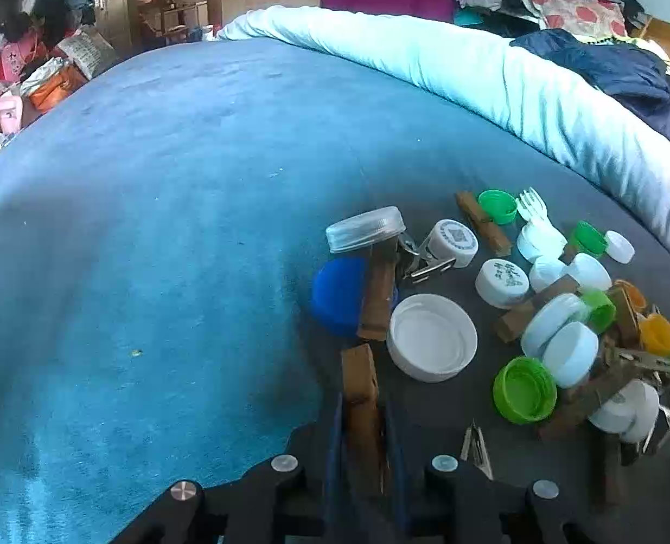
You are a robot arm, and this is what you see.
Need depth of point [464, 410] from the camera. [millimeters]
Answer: 122 millimeters
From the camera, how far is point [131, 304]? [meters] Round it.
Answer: 0.15 meters
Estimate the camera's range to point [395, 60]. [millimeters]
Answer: 421 millimeters
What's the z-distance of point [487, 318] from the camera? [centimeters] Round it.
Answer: 16 centimeters
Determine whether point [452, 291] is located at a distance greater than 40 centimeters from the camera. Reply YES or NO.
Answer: NO
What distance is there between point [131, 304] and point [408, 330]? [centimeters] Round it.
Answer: 14 centimeters
